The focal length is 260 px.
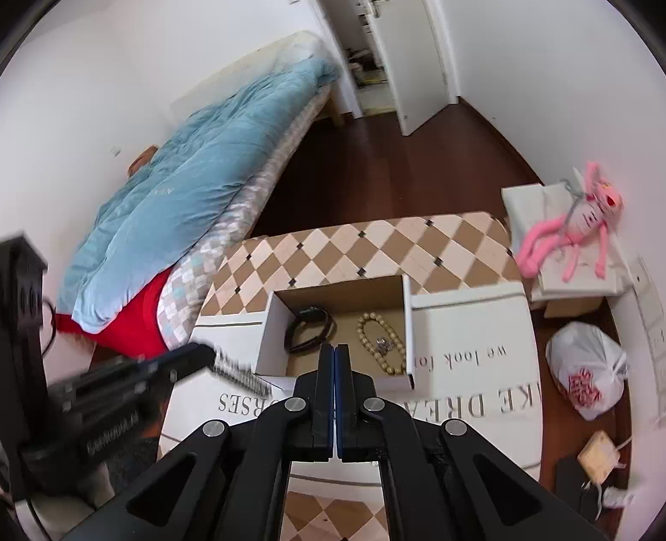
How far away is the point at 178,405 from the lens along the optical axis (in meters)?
0.366

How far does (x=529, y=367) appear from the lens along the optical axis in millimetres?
240

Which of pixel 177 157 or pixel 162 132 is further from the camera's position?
pixel 162 132

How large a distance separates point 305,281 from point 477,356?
0.967 ft

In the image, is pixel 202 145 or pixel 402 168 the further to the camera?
pixel 402 168

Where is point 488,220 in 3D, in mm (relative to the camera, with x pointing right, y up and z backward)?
(269, 90, -396)

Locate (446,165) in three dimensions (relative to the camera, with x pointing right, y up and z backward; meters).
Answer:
(0.625, 0.591, -1.280)

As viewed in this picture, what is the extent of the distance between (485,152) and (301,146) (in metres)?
1.453

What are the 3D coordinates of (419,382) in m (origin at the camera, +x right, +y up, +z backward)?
(0.105, -0.134, -0.284)

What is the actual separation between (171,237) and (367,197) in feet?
3.234

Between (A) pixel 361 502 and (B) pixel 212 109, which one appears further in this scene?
(B) pixel 212 109

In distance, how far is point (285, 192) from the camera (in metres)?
1.607

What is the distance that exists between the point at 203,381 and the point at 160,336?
208 millimetres

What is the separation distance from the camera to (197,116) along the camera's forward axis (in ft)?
5.427

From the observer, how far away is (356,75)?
3.113m

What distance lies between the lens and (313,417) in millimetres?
70

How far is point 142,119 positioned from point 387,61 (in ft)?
7.070

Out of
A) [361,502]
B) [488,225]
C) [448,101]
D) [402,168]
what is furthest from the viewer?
[448,101]

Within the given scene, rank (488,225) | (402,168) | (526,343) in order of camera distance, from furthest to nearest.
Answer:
(402,168), (488,225), (526,343)

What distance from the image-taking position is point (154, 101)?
175.1 centimetres

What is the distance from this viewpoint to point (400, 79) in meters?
1.315

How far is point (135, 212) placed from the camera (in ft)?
1.788

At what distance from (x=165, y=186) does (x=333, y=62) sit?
171.8cm
